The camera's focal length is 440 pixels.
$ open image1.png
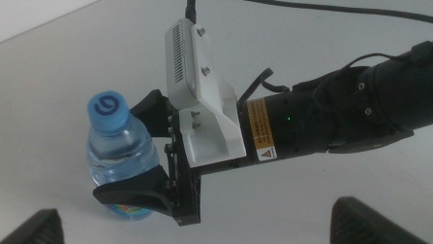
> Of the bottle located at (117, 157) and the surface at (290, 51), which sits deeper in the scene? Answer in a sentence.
In this photo, of the bottle located at (117, 157) and the surface at (290, 51), the more distant one is the surface at (290, 51).
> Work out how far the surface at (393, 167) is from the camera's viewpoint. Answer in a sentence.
In camera coordinates, the surface at (393, 167) has a depth of 20.0 inches.
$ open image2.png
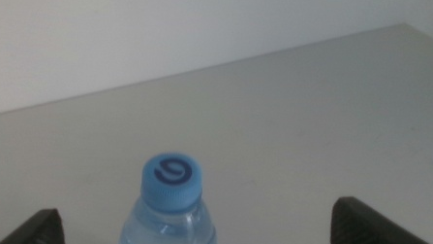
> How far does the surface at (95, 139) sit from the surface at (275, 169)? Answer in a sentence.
The distance from the surface at (275, 169) to the surface at (95, 139) is 7.9 inches.
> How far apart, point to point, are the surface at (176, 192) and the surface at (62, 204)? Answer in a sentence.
A string stretched from the surface at (176, 192) to the surface at (62, 204) would measure 8.8 inches.
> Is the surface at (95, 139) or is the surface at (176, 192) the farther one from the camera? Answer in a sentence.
Of the surface at (95, 139) and the surface at (176, 192), the camera is farther from the surface at (95, 139).
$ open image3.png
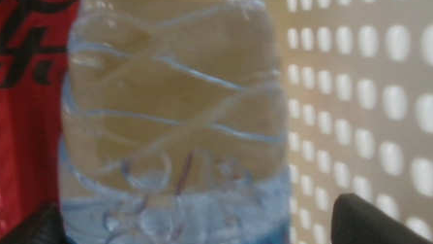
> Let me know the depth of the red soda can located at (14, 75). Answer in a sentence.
The photo places the red soda can located at (14, 75) at a depth of 5.2 inches.
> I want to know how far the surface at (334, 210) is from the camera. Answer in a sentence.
The distance from the camera to the surface at (334, 210) is 4.7 inches.
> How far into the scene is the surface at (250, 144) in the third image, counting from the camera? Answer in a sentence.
The distance between the camera and the surface at (250, 144) in the third image comes out to 4.6 inches.
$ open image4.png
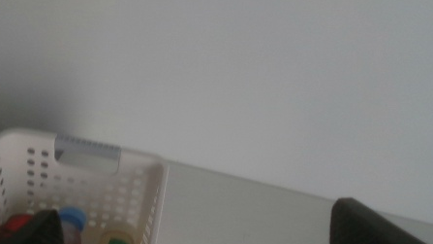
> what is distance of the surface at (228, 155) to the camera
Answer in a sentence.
The surface at (228, 155) sits 27.0 inches from the camera.
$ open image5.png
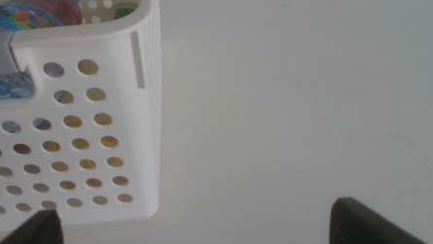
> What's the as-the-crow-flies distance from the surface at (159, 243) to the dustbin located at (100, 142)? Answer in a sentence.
The real-world distance between the surface at (159, 243) and the dustbin located at (100, 142) is approximately 2.8 inches.
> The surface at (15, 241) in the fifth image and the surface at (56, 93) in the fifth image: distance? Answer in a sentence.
The distance from the surface at (15, 241) in the fifth image to the surface at (56, 93) in the fifth image is 5.4 inches.
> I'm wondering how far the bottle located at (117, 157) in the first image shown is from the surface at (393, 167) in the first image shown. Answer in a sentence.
The bottle located at (117, 157) in the first image shown lies at a distance from the surface at (393, 167) in the first image shown of about 12.6 inches.
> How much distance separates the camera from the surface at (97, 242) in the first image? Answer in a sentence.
The surface at (97, 242) in the first image appears at a camera distance of 17.3 inches.
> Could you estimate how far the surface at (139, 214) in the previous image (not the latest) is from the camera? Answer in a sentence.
The range from the camera to the surface at (139, 214) in the previous image (not the latest) is 20.7 inches.
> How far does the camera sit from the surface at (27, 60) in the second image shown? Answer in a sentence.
The camera sees the surface at (27, 60) in the second image shown at a depth of 19.1 inches.
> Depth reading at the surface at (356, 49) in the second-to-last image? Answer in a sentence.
The surface at (356, 49) in the second-to-last image sits 22.0 inches from the camera.
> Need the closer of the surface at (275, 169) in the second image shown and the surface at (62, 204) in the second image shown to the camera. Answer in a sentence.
Checking the surface at (275, 169) in the second image shown against the surface at (62, 204) in the second image shown, the one with less depth is the surface at (62, 204) in the second image shown.
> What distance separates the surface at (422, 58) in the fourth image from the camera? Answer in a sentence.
The surface at (422, 58) in the fourth image is at a depth of 21.9 inches.
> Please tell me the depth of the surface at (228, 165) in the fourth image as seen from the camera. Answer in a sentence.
From where the picture was taken, the surface at (228, 165) in the fourth image is about 27.5 inches away.
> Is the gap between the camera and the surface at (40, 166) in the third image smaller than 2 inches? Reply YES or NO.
NO
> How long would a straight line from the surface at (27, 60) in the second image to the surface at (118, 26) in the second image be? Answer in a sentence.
The distance separating the surface at (27, 60) in the second image and the surface at (118, 26) in the second image is roughly 4.4 inches.
